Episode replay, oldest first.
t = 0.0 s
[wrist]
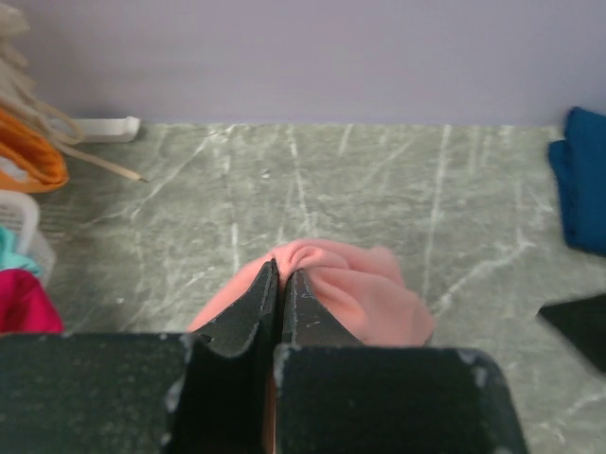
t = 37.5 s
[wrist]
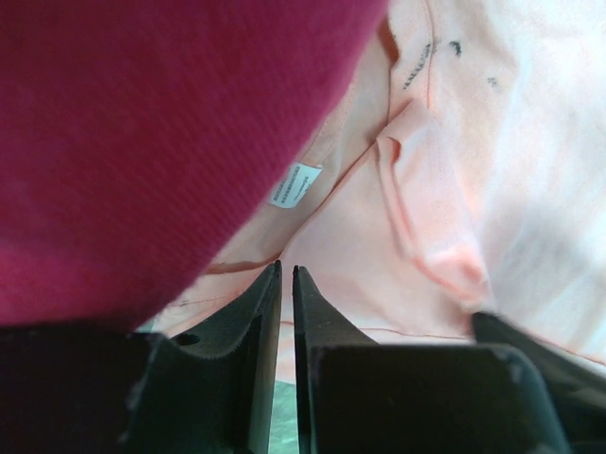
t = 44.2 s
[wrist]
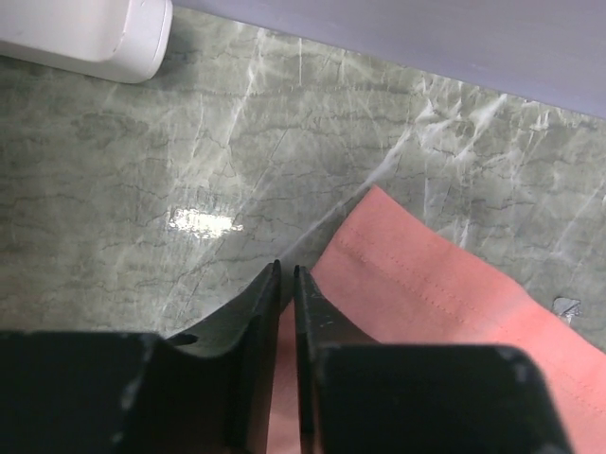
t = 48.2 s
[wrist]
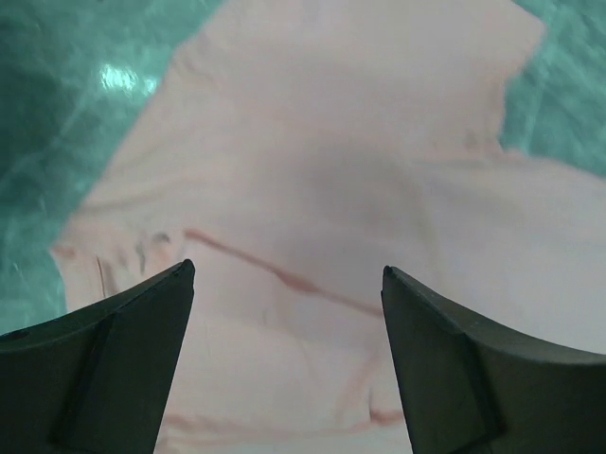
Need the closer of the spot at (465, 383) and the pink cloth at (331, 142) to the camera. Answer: The spot at (465, 383).
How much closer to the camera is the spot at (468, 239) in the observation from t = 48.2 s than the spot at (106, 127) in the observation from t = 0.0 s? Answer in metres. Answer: 0.246 m.
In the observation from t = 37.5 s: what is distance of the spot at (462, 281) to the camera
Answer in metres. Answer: ~0.256 m.
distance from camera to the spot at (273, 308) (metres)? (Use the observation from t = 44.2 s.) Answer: ~0.135 m.
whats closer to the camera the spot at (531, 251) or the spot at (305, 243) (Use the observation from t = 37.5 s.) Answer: The spot at (305, 243).
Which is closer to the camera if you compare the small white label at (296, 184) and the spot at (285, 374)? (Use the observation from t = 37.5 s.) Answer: The small white label at (296, 184).
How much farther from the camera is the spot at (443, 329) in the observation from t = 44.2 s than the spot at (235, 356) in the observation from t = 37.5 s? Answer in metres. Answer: 0.094 m.
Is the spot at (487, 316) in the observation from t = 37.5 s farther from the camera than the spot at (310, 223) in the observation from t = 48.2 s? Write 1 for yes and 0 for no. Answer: 0
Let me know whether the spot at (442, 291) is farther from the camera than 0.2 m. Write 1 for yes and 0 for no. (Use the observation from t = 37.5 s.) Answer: 1
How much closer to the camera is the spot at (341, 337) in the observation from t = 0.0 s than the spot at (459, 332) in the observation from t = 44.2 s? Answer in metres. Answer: 0.077 m.
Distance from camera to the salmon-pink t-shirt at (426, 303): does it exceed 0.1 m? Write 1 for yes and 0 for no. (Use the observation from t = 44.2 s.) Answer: 1
